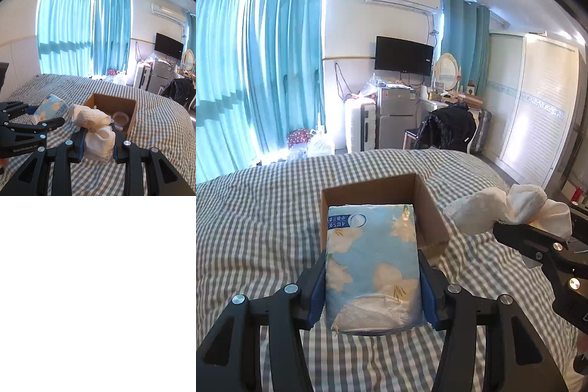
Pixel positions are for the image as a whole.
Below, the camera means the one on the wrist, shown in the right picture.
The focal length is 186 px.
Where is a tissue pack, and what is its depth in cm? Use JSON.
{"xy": [372, 265], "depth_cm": 9.5}
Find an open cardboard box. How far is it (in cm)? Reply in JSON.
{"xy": [427, 211], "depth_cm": 37.8}
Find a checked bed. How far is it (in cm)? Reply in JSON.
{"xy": [228, 241], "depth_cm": 33.7}
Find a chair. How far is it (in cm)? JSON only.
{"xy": [409, 134], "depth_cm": 157.8}
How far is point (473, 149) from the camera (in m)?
2.325
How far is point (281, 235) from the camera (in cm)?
40.5
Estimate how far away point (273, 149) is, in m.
2.079
